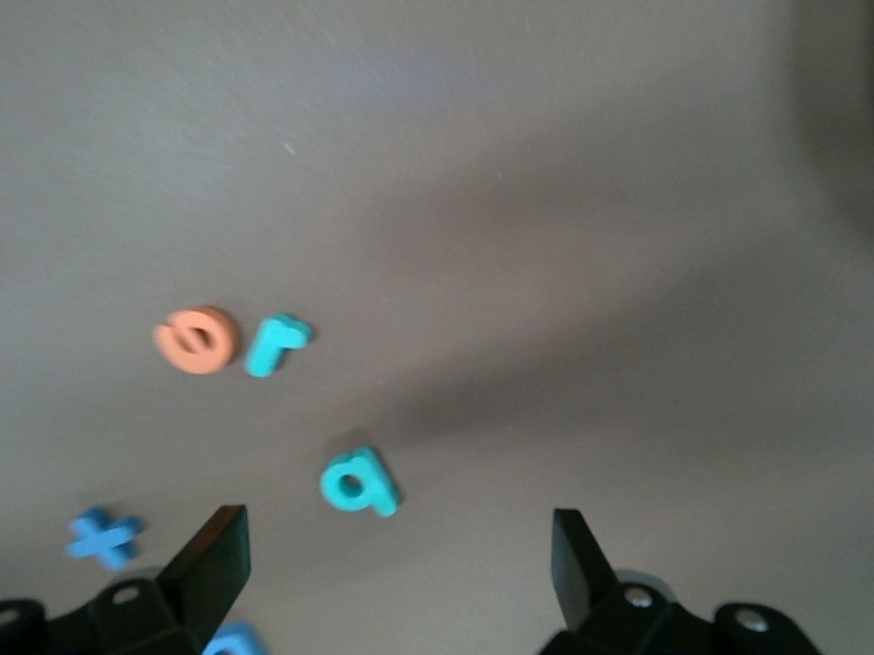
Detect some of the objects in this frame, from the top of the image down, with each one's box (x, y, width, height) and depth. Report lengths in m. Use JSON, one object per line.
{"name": "blue plastic letter", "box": [246, 312, 65, 66], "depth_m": 0.198}
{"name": "blue plastic letter", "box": [321, 448, 79, 69], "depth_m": 0.227}
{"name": "blue plus sign", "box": [67, 508, 75, 62], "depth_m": 0.230}

